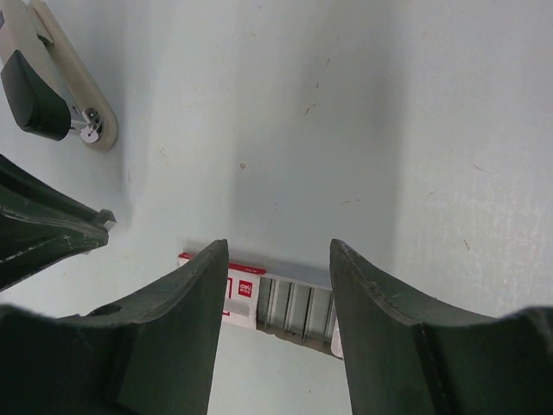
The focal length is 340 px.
Gripper aimed at the red-and-white box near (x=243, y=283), within 1 inch? (yes/no)
=> no
Given the gripper's current pointing direction, how far ahead of the fingertips is the stapler (inches)?
=> about 5 inches
In order to align with the stapler, should the arm translate left or right?
=> left
Depth to the red-and-white box, please. In inches, please.
=> about 9 inches
